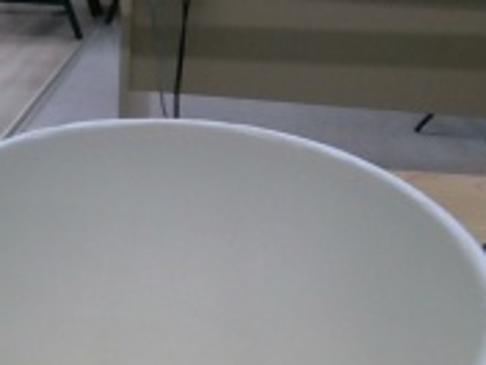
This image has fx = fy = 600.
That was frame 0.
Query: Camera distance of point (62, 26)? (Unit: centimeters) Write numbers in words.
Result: Three hundred twenty-two centimetres.
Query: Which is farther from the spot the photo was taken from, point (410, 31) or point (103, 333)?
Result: Point (410, 31).
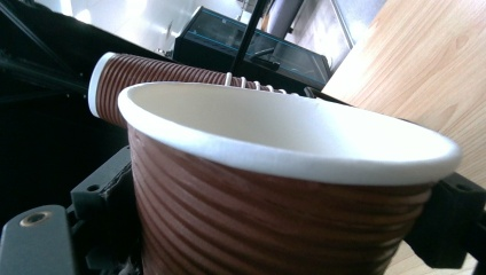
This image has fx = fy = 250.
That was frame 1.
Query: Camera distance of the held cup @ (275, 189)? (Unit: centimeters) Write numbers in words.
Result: Five centimetres.
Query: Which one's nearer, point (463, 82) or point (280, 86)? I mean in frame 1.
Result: Point (463, 82).
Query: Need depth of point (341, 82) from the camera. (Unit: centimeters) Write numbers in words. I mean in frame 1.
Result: Forty-five centimetres.
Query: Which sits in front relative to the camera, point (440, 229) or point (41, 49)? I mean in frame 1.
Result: Point (440, 229).
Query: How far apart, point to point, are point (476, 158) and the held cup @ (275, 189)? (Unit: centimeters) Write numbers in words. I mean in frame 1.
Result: Twenty-four centimetres.
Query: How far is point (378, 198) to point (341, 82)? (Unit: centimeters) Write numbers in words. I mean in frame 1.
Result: Forty-four centimetres.
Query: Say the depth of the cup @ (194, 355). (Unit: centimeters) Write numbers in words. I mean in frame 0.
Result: Eleven centimetres.
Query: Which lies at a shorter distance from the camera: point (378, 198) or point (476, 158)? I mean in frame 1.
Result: Point (378, 198).
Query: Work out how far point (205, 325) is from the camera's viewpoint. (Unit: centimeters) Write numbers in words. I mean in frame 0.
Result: Twelve centimetres.
